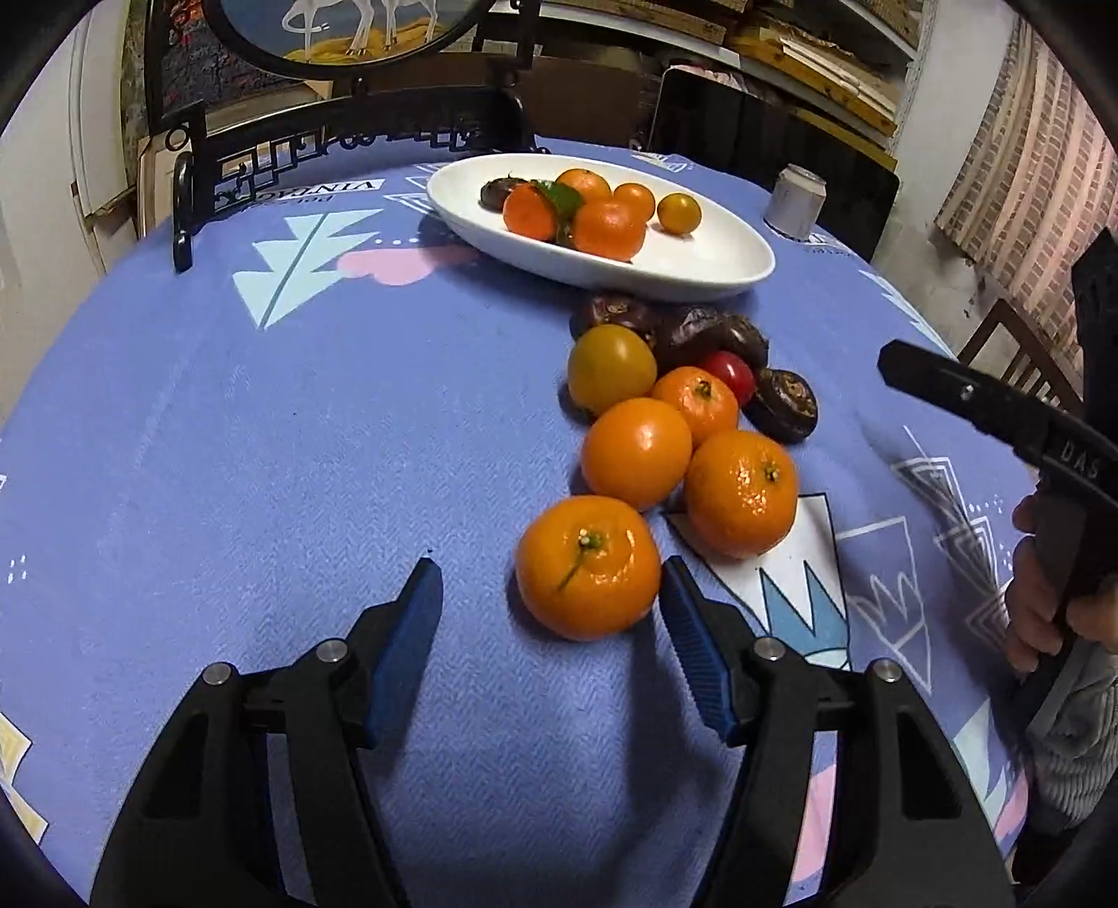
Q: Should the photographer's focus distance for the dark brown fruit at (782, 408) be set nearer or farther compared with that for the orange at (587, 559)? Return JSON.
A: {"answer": "farther"}
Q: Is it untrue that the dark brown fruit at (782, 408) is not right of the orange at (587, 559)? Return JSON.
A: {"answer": "yes"}
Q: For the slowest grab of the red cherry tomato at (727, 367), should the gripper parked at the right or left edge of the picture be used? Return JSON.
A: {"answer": "left"}
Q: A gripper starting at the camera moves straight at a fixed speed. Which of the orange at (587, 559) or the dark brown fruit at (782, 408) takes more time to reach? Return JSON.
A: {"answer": "the dark brown fruit"}
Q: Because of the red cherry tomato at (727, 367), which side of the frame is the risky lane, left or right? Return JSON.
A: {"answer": "right"}
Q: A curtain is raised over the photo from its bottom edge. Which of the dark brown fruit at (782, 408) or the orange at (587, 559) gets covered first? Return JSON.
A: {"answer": "the orange"}
